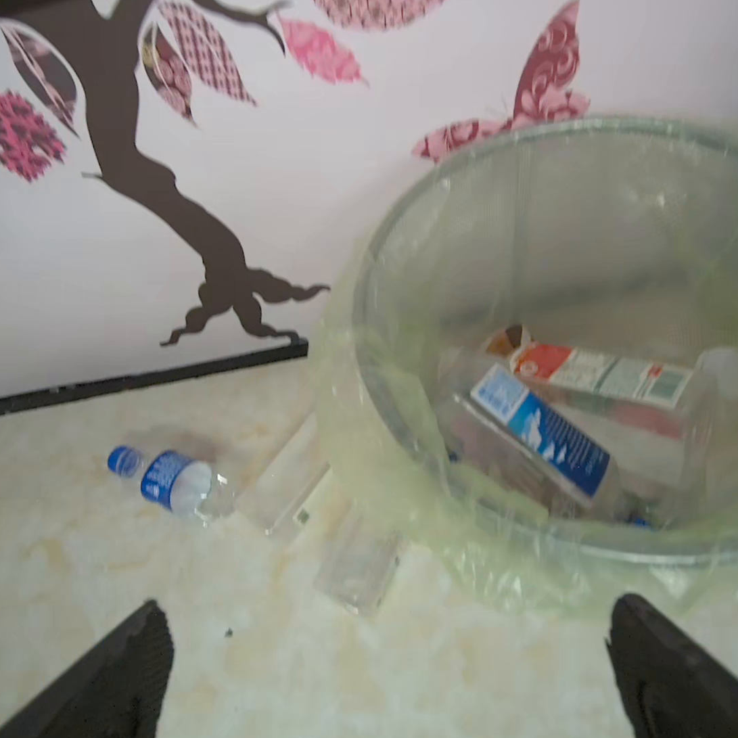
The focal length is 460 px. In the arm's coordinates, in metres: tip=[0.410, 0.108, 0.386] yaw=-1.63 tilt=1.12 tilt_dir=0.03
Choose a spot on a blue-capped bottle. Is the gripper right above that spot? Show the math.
Blue-capped bottle: at (174, 480)
Going straight down, the gripper lands at: (463, 702)
Error right in the image ≈ -0.274 m
Error up in the image ≈ 0.176 m
Image right, in the arm's axes = (cos(yaw), sin(yaw)) = (cos(-1.63), sin(-1.63)) = (-0.059, -0.998)
Image up, in the arm's axes = (-sin(yaw), cos(yaw)) = (0.998, -0.059)
Move = error right × image right + error up × image up = -0.274 × (-0.059, -0.998) + 0.176 × (0.998, -0.059) = (0.192, 0.263) m
Goal = tip + move = (0.410, 0.108) + (0.192, 0.263) = (0.602, 0.371) m
Distance to move = √(0.192² + 0.263²) = 0.326 m
Lined up (within 0.02 m)? 0.326 ≥ 0.02, so no
